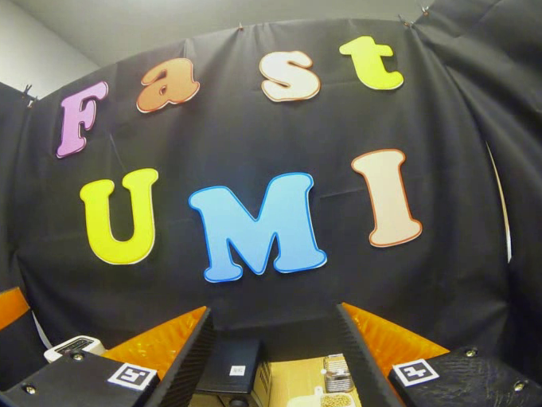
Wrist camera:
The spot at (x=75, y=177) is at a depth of 0.70 metres.
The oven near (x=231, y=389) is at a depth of 0.34 metres.
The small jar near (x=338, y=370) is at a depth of 0.48 metres.
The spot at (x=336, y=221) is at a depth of 0.68 metres.
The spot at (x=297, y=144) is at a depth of 0.71 metres.
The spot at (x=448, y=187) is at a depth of 0.65 metres.
